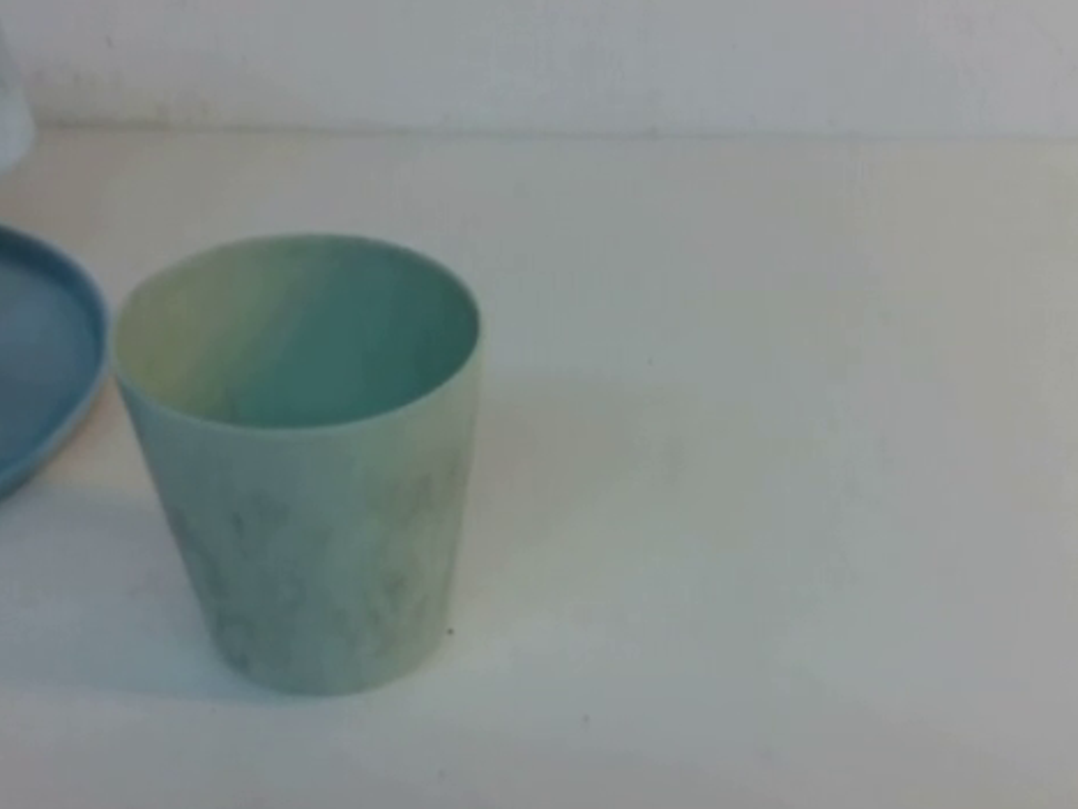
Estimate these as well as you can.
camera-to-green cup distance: 13.2 inches
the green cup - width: 2.7 inches
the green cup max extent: 4.1 inches
